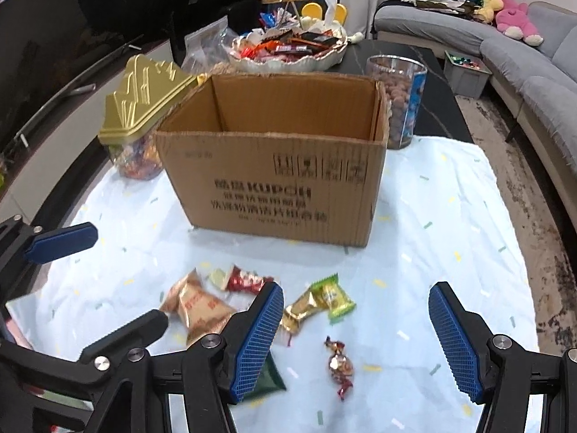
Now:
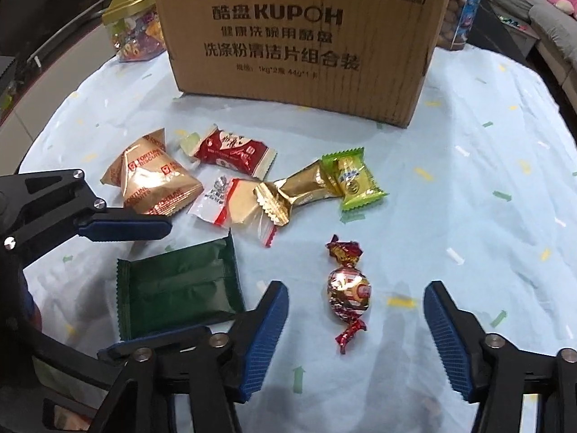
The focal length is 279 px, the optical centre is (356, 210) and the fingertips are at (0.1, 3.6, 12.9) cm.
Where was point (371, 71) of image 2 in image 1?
[336, 221]
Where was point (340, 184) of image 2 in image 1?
[326, 302]
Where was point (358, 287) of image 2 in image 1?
[345, 364]
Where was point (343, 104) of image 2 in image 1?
[319, 238]
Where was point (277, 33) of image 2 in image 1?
[267, 200]
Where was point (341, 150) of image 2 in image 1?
[322, 277]
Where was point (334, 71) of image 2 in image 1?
[310, 222]
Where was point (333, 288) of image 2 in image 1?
[331, 367]
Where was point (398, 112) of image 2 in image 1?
[358, 239]
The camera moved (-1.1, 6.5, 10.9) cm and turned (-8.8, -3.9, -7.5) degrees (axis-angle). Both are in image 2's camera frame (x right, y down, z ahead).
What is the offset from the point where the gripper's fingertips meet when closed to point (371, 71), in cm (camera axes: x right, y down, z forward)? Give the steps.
Match in image 1: (336, 221)
Lens distortion: too large to triangulate
Depth: about 18.3 cm
Right of the camera: about 1.1 cm
Down from the camera: about -10.0 cm
From the fingertips = (right, down, depth) - fingertips = (1.1, -10.0, 18.3) - (0.1, 3.6, 12.9) = (1.0, -13.6, 5.4) cm
Between the fingers? no
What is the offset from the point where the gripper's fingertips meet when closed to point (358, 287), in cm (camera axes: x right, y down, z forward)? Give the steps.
Match in image 1: (345, 364)
Lens distortion: too large to triangulate
Depth: about 13.6 cm
Right of the camera = (x - centre x) * depth / focal length = (358 - 356) * 13.6 / 279 = 0.1 cm
Down from the camera = (y - centre y) * depth / focal length = (287 - 210) * 13.6 / 279 = 3.8 cm
From the fingertips = (right, down, depth) - fingertips = (0.1, 3.8, 13.6) - (0.1, 3.6, 12.9) = (0.0, 0.2, 0.7) cm
Between the fingers? maybe
